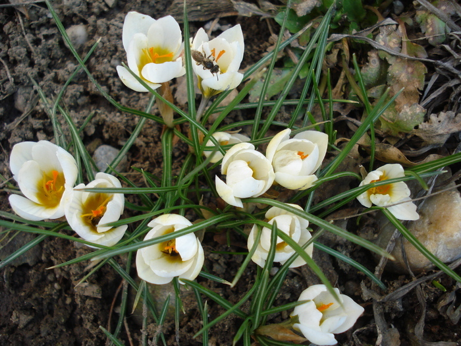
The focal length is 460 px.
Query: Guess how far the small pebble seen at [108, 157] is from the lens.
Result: Approx. 246 mm.
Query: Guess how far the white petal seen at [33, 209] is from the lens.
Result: Approx. 191 mm.
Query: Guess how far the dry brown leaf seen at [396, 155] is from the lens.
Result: Approx. 230 mm.
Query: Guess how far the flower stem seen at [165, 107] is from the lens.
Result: Approx. 218 mm.
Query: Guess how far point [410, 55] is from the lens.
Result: Approx. 247 mm.
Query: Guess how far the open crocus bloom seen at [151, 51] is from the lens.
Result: Approx. 209 mm.
